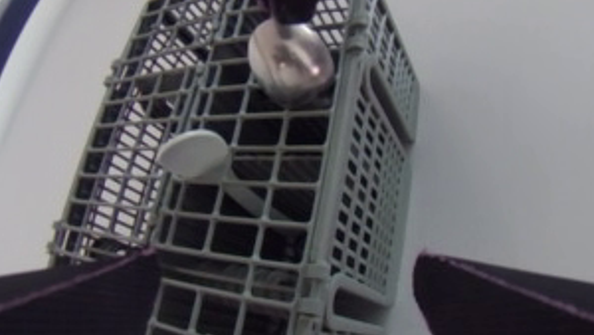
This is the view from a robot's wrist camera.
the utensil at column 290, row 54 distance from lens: 6 in
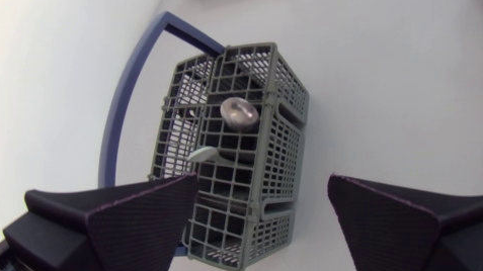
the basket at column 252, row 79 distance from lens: 9 in
